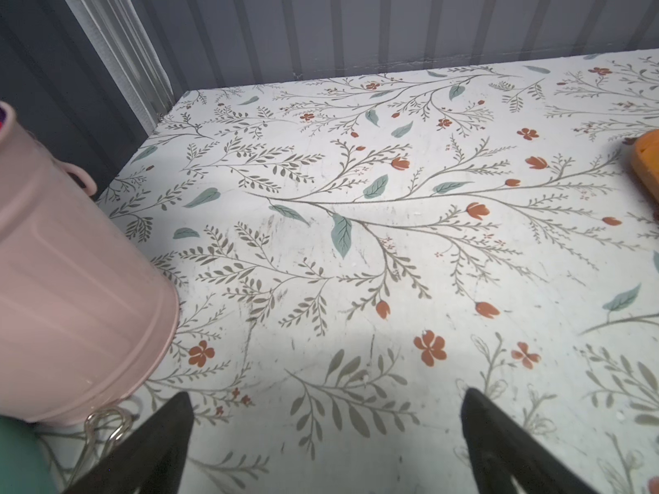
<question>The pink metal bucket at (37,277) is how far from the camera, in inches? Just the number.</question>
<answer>4.2</answer>
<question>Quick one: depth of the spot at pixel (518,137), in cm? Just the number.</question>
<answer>24.3</answer>
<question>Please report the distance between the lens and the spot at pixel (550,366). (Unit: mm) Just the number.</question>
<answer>137</answer>
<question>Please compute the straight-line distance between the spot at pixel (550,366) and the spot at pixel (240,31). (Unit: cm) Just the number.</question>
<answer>42.6</answer>
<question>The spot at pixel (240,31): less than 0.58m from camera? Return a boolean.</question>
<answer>True</answer>
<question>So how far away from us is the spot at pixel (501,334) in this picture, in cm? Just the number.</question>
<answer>14.8</answer>
